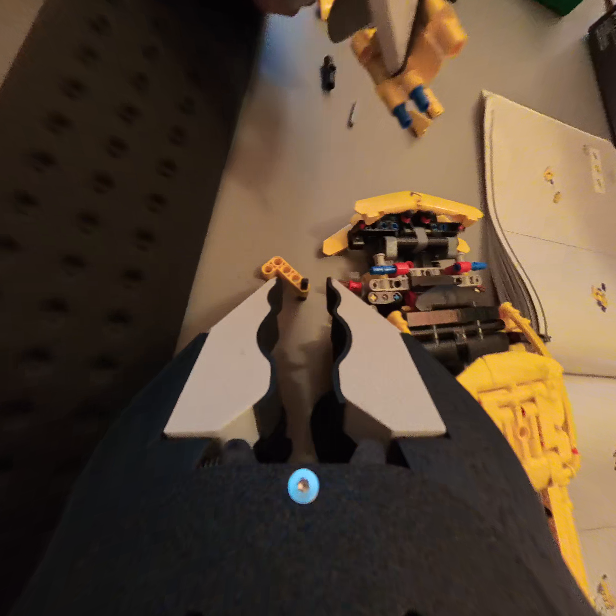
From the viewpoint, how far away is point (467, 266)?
0.17 meters

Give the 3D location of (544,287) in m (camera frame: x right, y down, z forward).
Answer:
(0.180, -0.015, 0.197)

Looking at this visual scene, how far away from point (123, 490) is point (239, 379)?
34 mm

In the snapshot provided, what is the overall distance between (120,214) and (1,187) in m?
0.04

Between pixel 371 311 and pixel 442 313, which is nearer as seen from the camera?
pixel 371 311

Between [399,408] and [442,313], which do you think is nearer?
[399,408]

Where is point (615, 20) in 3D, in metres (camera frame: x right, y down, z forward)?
(0.349, -0.327, 0.294)

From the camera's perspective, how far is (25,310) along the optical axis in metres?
0.11

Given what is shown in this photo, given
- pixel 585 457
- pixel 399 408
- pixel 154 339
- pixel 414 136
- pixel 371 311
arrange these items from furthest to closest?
pixel 414 136 → pixel 585 457 → pixel 154 339 → pixel 371 311 → pixel 399 408

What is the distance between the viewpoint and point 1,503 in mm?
101

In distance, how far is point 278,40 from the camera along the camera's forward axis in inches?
7.83

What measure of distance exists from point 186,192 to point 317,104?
131 millimetres

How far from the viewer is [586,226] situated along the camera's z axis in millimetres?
258

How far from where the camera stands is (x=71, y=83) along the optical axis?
12.9 cm

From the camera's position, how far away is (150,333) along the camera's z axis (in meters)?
0.13

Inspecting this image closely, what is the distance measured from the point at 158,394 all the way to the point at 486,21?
0.45m

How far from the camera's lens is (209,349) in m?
0.09

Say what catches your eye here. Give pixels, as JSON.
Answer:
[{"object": "small yellow angled beam", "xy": [285, 271]}]
